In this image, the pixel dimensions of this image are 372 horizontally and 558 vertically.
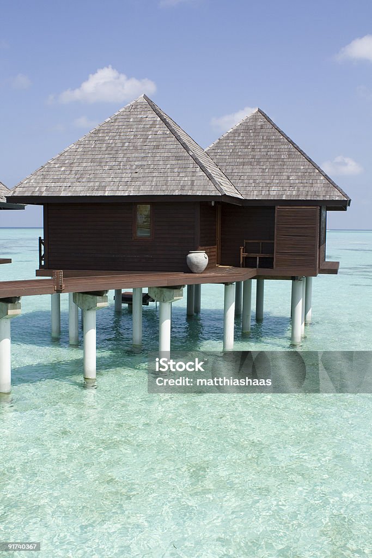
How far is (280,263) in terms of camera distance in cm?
2142

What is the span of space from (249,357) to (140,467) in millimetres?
10139

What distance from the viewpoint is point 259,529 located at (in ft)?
33.0

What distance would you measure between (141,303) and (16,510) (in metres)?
11.7

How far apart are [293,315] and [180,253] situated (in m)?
6.23

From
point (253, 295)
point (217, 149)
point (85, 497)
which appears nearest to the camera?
point (85, 497)

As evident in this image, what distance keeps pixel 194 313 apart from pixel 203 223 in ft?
40.0

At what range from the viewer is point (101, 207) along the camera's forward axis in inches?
799

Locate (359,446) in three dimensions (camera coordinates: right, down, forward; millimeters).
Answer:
(4007, 3850, 13633)

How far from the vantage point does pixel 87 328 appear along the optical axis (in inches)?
683

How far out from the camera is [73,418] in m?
15.0

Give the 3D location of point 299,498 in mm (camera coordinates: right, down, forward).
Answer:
(2133, 4119, 11078)

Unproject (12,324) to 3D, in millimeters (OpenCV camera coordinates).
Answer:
(-8488, 2229, 28969)

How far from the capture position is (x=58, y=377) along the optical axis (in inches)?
730

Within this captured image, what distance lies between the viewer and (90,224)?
20.4m

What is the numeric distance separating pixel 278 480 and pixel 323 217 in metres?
15.7

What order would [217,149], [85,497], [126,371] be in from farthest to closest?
1. [217,149]
2. [126,371]
3. [85,497]

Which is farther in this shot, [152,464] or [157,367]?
[157,367]

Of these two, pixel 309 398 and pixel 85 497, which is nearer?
pixel 85 497

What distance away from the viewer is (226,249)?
74.9 feet

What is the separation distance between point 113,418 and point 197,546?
5.94 m

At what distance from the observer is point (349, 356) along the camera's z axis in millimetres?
22562

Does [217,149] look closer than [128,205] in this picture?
No
